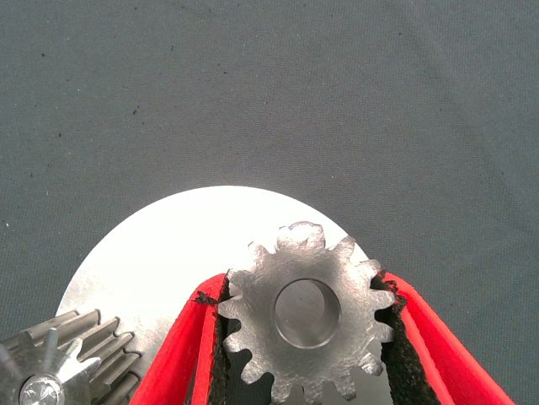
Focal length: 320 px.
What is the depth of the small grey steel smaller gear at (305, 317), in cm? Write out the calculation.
Physical size ≈ 3.6 cm
Endpoints: (303, 388), (310, 222)
Apparent size = √((310 - 303)² + (388 - 222)²) = 166 px
Depth = focal length × physical size / apparent size = 320 × 3.6 / 166 = 6.9 cm
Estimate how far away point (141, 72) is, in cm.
13.8
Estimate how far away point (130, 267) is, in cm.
12.3
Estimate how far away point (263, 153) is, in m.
0.138
